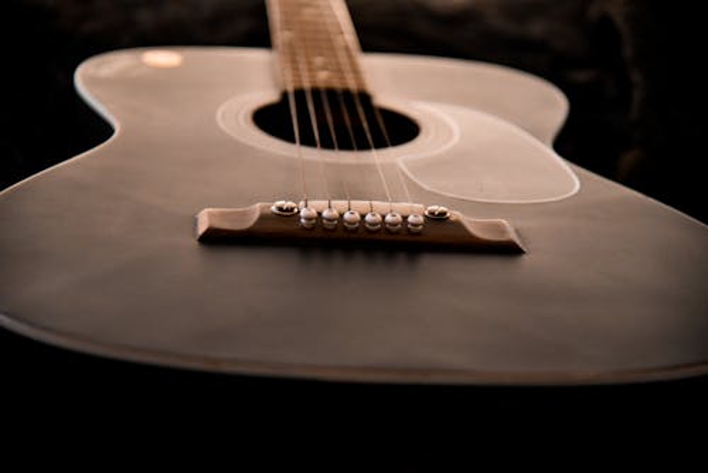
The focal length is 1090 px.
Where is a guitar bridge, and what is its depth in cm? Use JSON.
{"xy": [354, 227], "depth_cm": 55.7}
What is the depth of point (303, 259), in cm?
54.2
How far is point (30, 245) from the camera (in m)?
0.53
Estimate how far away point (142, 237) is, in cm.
54.6
